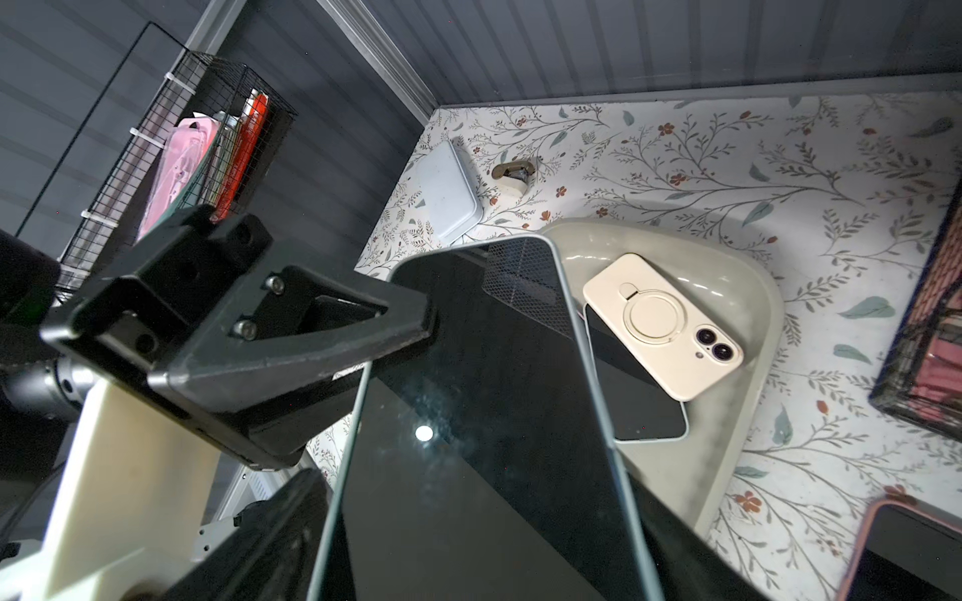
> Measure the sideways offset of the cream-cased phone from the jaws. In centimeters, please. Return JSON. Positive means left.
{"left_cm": -20.2}
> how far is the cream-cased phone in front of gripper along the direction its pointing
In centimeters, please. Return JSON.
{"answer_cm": 22.6}
